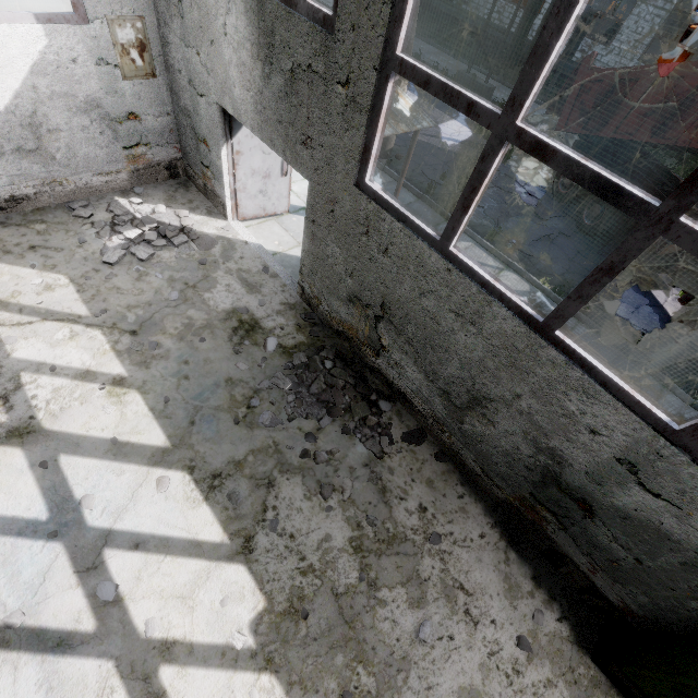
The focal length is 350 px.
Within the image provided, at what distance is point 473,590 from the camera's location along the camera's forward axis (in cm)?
427

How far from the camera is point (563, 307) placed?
3006 millimetres

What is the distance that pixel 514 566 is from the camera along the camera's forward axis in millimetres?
4516

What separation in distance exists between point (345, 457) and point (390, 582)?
1567 mm

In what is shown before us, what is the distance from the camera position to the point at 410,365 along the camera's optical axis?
491 centimetres

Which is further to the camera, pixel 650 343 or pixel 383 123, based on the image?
pixel 650 343

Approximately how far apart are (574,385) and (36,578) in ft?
18.6

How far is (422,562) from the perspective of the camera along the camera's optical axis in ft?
14.2

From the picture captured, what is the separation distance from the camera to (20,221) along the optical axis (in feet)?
20.3

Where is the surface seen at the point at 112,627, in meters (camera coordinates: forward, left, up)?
(3.47, 2.35, -2.77)

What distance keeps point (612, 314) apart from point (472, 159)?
265 inches

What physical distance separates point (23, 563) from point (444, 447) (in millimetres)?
5112

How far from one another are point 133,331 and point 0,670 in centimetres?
390

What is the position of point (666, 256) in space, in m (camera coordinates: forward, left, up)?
(7.89, -7.19, 2.08)

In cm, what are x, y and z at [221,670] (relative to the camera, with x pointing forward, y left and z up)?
(345, 126, -317)

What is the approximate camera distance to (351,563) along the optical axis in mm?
4184

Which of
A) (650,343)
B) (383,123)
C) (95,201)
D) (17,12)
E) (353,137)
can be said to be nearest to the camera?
(383,123)

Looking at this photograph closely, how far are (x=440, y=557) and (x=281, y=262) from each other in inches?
224

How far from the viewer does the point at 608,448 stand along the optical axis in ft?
10.7

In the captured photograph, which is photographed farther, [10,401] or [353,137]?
[10,401]

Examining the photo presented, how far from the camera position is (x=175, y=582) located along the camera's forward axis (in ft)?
12.3

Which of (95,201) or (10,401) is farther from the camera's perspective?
(95,201)

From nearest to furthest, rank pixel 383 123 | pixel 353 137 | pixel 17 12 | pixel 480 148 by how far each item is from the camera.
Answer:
pixel 383 123 < pixel 353 137 < pixel 17 12 < pixel 480 148
